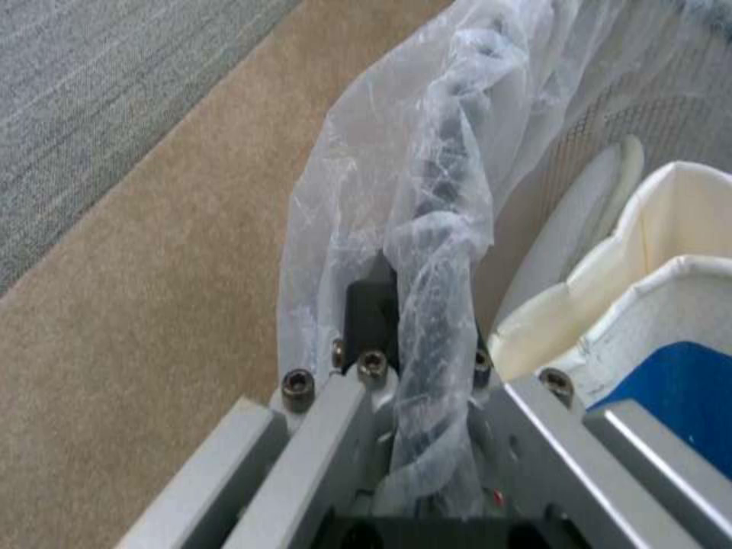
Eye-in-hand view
The estimated depth of point (43, 521) from the camera is 31.2 cm.
The estimated distance from point (41, 118) to point (92, 104) is 6.1 cm.
Between point (41, 118) and point (157, 446), the greater distance from the camera belongs to point (41, 118).
The camera is separated from point (235, 136) by 54.0 cm.
Looking through the camera, point (92, 104) is about 51.8 cm away.
The 3D distance between point (208, 104) and point (235, 136) comes to 6.6 cm.
